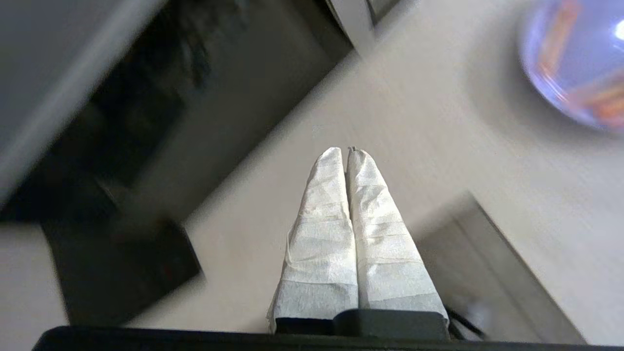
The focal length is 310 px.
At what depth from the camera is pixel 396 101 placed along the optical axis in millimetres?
398

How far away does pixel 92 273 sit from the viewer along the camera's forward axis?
0.56m

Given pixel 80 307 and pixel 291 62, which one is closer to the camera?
pixel 291 62

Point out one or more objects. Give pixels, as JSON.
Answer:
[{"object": "microwave", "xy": [146, 98]}]

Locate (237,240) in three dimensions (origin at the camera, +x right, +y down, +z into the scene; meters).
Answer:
(-0.113, 0.093, 0.461)

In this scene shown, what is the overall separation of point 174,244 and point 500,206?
1.514 ft

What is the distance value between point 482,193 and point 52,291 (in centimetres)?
77.7

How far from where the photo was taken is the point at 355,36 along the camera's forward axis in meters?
0.41

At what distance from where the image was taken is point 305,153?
0.43 m

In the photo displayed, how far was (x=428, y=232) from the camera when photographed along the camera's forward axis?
1.227ft

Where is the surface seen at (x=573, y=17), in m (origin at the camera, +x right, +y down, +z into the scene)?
(0.297, -0.183, 0.358)

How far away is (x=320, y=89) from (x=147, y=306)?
441 mm

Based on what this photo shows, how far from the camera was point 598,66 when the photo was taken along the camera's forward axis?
13.65 inches

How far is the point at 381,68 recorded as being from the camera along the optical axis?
40.8cm

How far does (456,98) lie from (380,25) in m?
0.14

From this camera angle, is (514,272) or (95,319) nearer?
(514,272)

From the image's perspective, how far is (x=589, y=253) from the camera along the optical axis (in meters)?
0.33
